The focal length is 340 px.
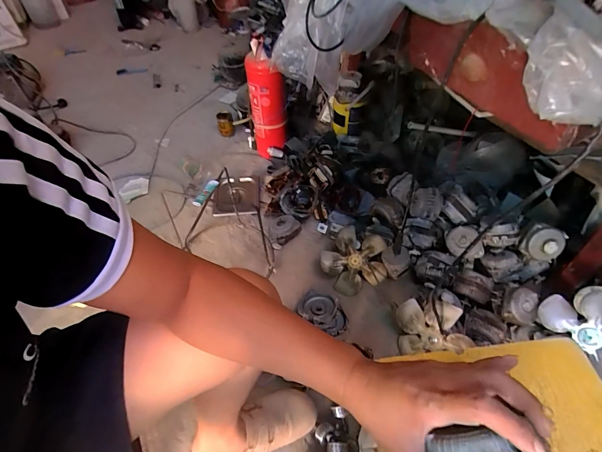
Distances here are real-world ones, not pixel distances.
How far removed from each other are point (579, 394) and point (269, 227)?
828 mm

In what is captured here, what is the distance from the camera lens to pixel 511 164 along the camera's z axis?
103.3 centimetres

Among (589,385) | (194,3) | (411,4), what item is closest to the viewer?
(589,385)

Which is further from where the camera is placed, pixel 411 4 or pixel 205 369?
pixel 411 4

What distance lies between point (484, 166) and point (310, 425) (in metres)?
0.911

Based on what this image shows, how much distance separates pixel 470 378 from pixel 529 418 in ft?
0.143

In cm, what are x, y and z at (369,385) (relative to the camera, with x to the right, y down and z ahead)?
(5.9, 13.8, 29.3)

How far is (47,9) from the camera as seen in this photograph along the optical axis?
6.881 feet

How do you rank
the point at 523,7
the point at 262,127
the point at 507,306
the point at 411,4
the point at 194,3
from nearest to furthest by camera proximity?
the point at 523,7
the point at 411,4
the point at 507,306
the point at 262,127
the point at 194,3

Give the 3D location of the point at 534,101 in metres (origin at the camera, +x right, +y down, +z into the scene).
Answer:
(0.266, -0.141, 0.388)

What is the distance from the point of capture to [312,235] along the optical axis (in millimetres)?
1072

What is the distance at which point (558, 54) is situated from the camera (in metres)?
0.348

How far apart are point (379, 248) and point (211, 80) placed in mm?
1293

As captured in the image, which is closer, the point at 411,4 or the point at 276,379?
the point at 411,4

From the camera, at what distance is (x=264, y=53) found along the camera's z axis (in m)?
1.042

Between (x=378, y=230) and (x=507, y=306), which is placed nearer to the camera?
(x=507, y=306)

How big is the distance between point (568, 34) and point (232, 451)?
768 millimetres

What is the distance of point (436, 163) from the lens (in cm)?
114.9

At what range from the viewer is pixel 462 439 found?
246 mm

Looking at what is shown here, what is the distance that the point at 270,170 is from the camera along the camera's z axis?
1.282 m

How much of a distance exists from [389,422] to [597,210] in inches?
37.06

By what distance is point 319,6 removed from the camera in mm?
687

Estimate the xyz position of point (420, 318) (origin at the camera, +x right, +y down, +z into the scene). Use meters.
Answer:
(0.269, 0.208, 0.764)
